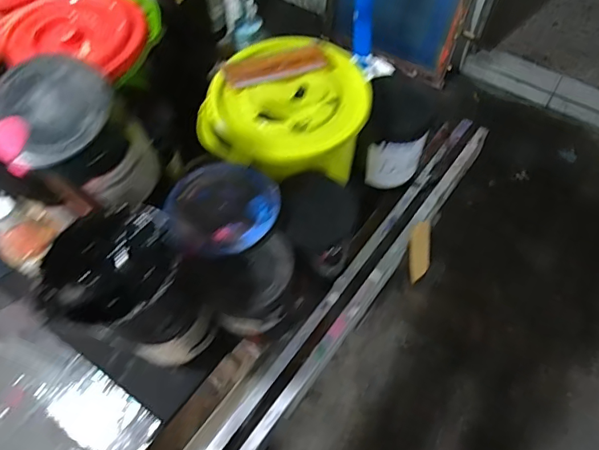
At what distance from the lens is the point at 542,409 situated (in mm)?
1383

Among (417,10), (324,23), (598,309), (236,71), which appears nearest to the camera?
(236,71)

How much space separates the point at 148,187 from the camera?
1.780 feet

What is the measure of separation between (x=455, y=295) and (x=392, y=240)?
40.66 inches

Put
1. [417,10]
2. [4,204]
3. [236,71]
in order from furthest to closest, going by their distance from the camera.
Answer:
[417,10] > [236,71] > [4,204]

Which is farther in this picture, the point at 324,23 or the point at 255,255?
the point at 324,23

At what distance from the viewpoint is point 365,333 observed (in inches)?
58.75

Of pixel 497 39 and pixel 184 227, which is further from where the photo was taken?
pixel 497 39

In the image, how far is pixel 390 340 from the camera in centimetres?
146.0

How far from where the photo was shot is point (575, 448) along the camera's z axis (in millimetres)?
1300

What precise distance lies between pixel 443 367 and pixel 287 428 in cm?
55.0

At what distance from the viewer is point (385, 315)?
1.508 meters

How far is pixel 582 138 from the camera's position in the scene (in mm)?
1807

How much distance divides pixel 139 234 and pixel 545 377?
1.498 m

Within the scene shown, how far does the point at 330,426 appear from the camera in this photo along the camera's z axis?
1.390 metres

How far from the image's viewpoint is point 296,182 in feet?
1.899

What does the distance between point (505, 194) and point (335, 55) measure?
4.496ft

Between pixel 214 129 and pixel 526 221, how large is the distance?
1509 mm

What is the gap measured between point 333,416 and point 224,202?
3.517 ft

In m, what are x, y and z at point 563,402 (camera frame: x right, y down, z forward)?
(0.883, 0.593, 1.391)

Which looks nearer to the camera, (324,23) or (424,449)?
(424,449)

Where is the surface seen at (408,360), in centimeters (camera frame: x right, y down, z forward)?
(36.4, 45.0, 143.5)

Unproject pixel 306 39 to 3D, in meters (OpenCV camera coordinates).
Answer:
(0.012, -0.266, 0.646)
